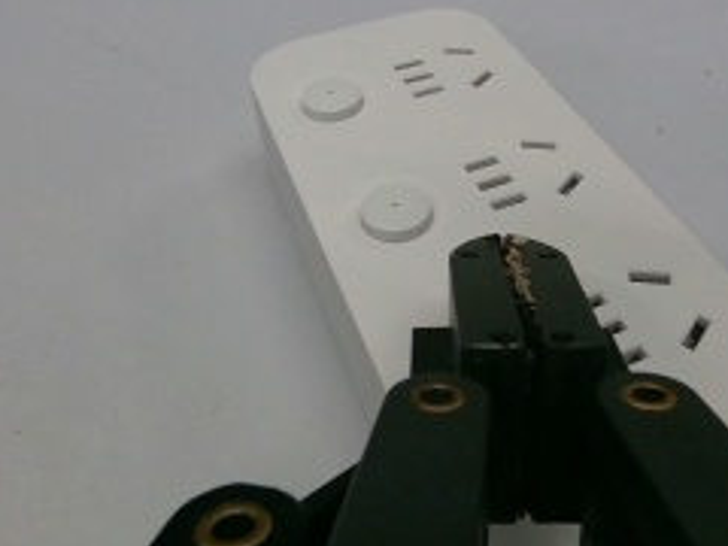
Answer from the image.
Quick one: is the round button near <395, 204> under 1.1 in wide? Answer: yes
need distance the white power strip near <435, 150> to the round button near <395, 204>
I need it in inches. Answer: 0.8 in
